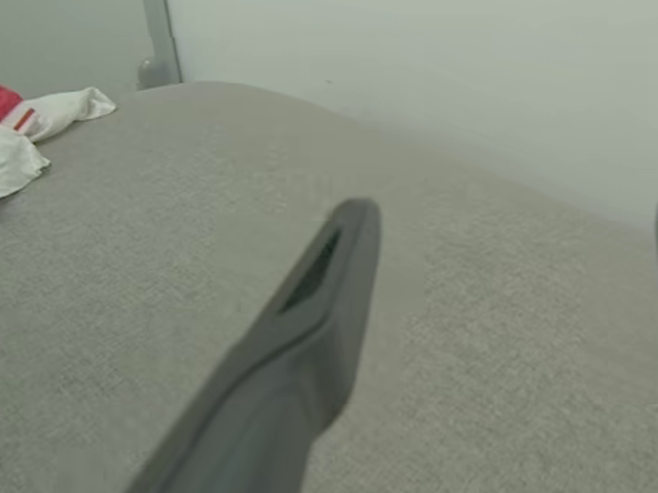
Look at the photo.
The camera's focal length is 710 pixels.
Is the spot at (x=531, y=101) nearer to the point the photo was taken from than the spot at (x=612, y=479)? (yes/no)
no
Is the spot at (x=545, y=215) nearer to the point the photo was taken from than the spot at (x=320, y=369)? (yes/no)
no
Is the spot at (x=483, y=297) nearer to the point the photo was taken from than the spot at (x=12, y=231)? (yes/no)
yes
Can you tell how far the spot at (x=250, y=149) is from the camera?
about 52.7 cm
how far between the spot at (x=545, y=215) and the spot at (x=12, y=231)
about 31.3 cm
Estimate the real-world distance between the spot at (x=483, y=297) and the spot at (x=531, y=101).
about 31.4 cm
